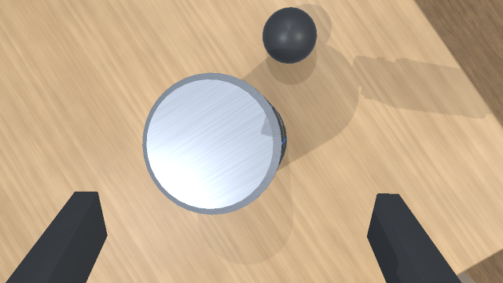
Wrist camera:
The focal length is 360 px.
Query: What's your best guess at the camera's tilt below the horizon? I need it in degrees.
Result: 83
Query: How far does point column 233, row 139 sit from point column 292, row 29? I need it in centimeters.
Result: 10.5
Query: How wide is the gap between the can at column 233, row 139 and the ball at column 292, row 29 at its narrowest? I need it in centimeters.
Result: 2.9
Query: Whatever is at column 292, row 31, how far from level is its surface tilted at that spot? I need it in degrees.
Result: 10
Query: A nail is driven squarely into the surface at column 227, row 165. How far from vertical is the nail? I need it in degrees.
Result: 0
